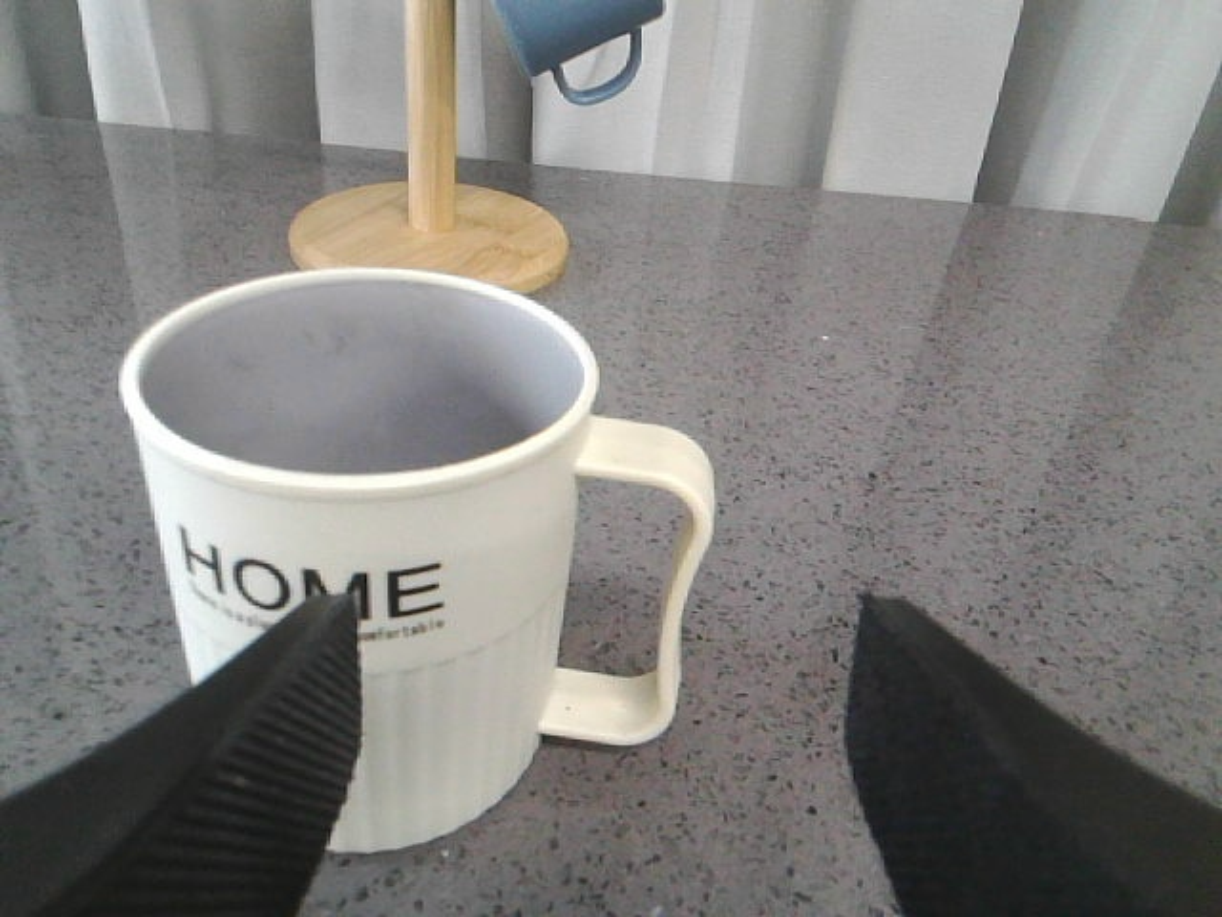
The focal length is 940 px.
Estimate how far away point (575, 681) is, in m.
0.222
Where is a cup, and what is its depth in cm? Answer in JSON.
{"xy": [375, 434], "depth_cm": 22.4}
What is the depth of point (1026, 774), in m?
0.076
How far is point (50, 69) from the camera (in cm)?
59.3
